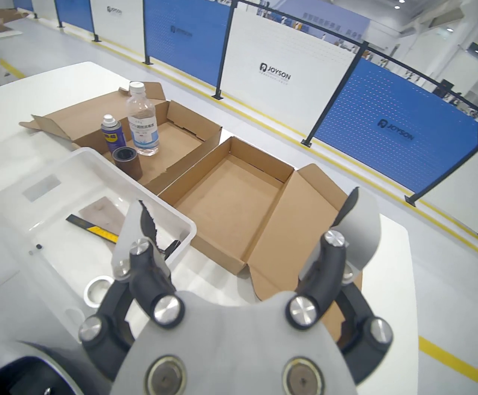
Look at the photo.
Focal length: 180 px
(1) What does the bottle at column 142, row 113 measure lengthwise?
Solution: About 181 mm
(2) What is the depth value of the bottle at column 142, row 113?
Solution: About 406 mm
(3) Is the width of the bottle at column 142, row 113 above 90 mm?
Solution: No
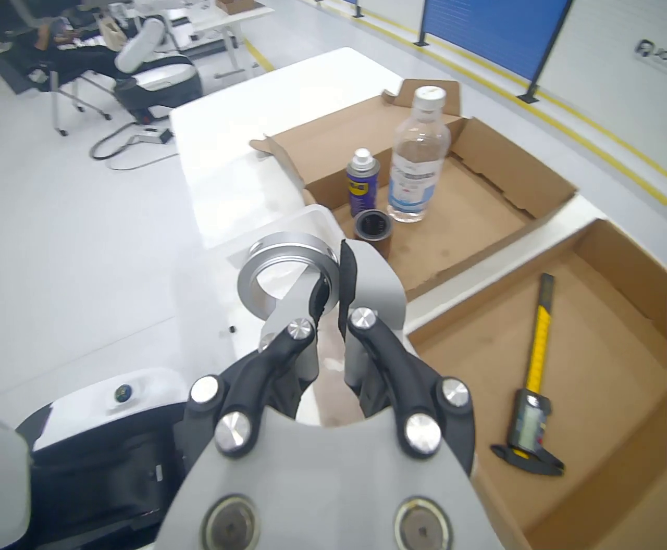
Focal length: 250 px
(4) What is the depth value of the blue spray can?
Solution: About 330 mm
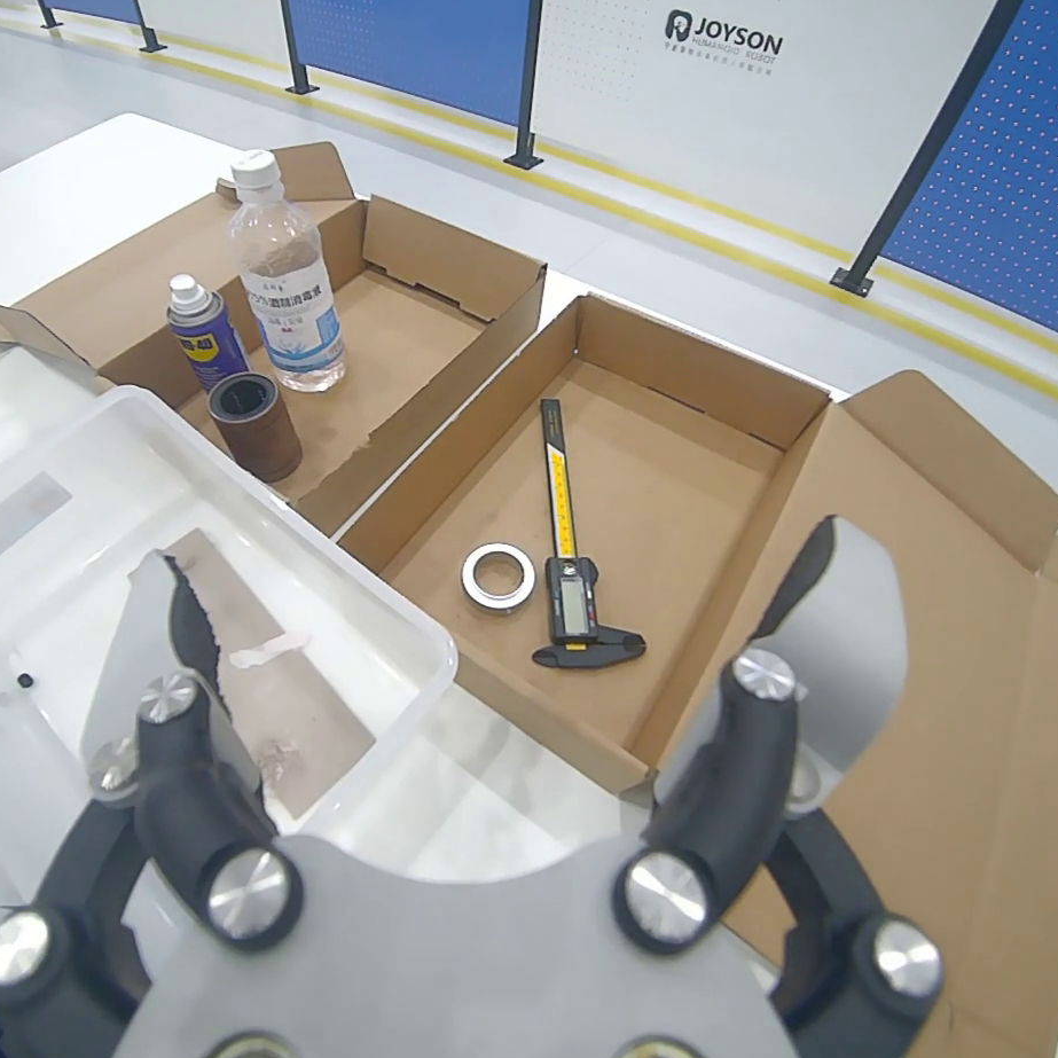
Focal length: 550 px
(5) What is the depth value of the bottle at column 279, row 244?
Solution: About 377 mm
